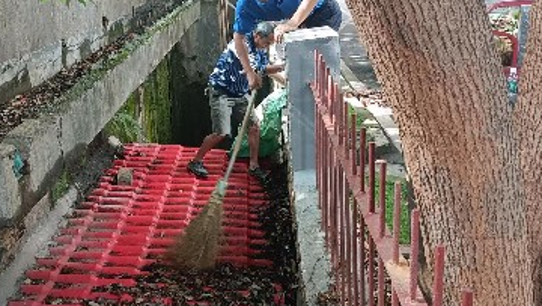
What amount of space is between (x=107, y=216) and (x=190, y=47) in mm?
7503

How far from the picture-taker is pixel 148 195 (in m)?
5.61

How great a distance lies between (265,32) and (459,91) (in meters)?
5.37

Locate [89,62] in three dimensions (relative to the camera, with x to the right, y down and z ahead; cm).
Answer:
(-139, -69, 552)

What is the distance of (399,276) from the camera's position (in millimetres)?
1865

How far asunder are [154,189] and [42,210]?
1300 millimetres

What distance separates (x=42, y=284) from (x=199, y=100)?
8748 millimetres

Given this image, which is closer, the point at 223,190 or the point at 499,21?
the point at 223,190

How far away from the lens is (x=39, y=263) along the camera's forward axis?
13.7ft

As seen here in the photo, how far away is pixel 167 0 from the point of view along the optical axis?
1073 cm

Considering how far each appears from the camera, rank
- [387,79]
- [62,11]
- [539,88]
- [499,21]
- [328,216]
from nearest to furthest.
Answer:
[387,79] → [539,88] → [328,216] → [62,11] → [499,21]

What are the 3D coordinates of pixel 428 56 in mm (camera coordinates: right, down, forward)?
(337, -207, 1582)

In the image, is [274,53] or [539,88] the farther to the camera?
[274,53]

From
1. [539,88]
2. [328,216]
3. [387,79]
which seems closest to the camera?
[387,79]

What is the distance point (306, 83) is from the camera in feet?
14.7

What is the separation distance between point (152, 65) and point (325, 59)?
9.39 feet

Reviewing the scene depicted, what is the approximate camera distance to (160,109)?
10424 millimetres

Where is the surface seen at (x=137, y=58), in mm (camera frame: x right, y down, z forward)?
(-1113, -792, 6053)

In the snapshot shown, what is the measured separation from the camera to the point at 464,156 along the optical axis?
5.59 feet

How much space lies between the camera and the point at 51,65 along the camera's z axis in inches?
191

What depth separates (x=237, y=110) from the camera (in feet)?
29.6

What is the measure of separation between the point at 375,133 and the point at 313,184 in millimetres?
1436

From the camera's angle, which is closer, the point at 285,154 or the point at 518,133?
the point at 518,133
